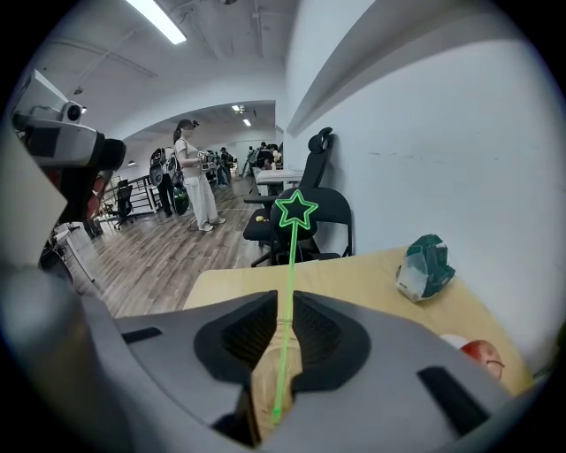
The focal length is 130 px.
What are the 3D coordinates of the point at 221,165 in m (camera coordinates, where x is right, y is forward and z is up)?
(-2.255, 4.196, 2.133)

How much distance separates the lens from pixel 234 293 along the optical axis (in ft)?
0.779

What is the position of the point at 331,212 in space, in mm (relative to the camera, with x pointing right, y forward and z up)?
(251, 718, 77)

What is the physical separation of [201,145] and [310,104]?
4779 millimetres

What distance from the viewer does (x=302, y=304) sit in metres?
0.093

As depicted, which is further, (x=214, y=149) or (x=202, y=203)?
(x=214, y=149)

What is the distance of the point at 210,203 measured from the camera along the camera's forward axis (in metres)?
1.987

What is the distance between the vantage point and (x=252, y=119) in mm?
3729

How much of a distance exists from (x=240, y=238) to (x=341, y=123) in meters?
1.680

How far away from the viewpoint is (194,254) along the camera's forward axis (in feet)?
4.734

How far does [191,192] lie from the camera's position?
171.1cm

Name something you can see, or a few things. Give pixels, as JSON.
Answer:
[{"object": "star stick", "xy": [290, 265]}]

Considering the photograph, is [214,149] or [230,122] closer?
[230,122]

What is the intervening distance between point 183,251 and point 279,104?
3.031 m

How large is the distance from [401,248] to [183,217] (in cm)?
335.6

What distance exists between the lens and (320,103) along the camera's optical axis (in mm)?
937

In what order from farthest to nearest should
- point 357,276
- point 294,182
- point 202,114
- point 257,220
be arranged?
point 202,114 → point 294,182 → point 257,220 → point 357,276

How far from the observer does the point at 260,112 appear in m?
3.651
